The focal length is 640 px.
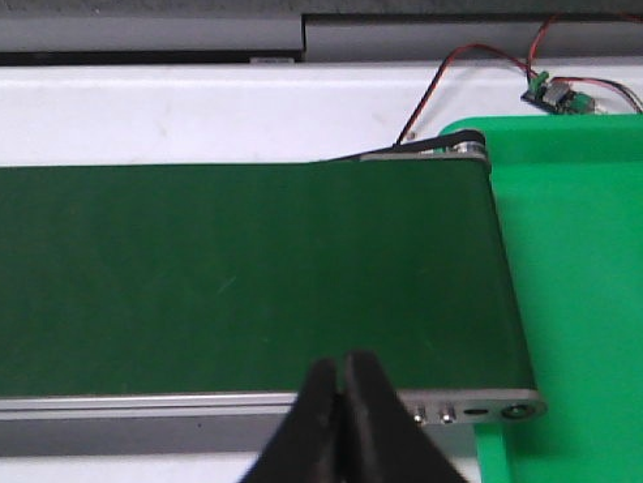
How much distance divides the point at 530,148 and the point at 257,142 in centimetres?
20.6

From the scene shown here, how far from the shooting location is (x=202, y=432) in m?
0.365

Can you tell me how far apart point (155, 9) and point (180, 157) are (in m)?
0.119

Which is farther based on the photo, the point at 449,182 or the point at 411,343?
the point at 449,182

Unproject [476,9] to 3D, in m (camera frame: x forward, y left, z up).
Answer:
(0.498, -0.121, 0.181)

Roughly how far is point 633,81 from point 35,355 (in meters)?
0.492

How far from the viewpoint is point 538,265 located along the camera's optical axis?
1.383 ft

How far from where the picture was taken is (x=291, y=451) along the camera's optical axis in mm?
81

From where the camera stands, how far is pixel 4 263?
1.155 ft

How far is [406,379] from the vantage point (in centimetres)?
30.5

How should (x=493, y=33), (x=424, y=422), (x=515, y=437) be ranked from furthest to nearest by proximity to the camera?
(x=493, y=33) → (x=515, y=437) → (x=424, y=422)

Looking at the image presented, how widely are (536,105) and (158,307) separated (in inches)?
13.76

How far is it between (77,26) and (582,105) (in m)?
0.418

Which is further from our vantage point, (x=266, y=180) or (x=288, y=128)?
(x=288, y=128)

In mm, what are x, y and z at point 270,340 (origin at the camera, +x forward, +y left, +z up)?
(320, 25, -49)

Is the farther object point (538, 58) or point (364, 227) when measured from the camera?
point (538, 58)

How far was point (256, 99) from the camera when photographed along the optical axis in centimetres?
53.3

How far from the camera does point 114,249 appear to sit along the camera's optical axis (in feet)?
1.166

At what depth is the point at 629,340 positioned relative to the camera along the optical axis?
38.6 centimetres

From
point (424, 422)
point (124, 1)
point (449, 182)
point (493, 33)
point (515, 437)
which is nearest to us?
point (424, 422)

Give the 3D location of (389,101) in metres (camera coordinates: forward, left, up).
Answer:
(0.528, -0.056, 0.116)

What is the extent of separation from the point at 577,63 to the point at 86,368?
1.521 ft

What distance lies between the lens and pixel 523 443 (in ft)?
1.155
